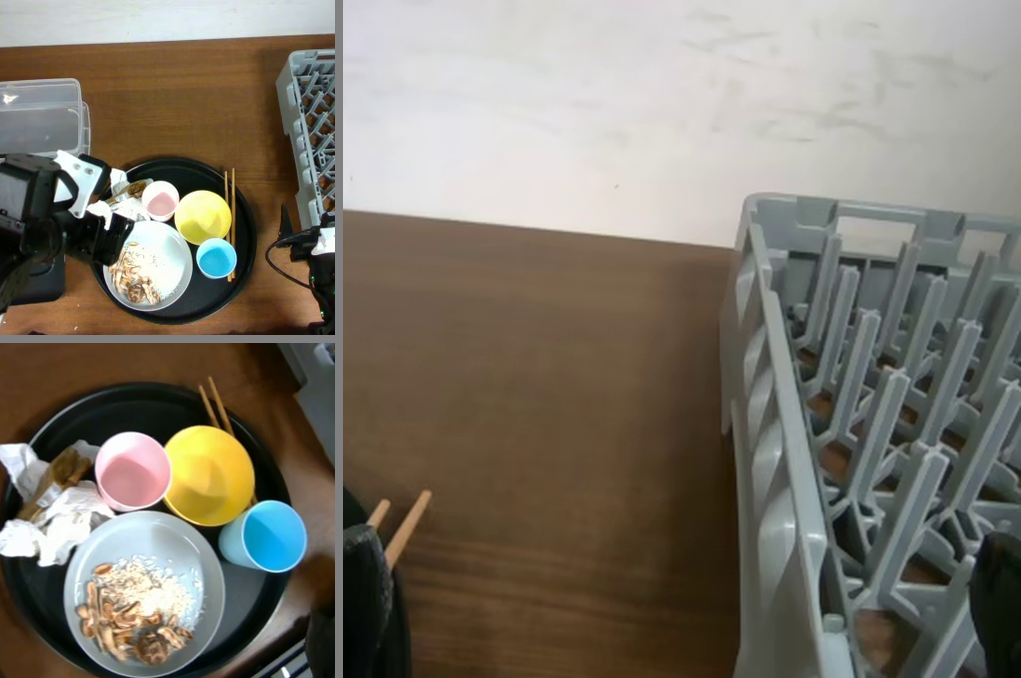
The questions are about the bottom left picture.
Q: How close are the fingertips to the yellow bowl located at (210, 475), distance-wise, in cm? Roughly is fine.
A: 35 cm
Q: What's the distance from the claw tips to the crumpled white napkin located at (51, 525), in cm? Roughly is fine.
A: 25 cm
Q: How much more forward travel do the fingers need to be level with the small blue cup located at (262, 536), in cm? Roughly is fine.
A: 28 cm
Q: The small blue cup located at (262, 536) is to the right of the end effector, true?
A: yep
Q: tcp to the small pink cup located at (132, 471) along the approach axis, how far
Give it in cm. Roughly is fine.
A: 29 cm
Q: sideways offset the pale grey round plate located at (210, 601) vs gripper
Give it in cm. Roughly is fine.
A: right by 7 cm
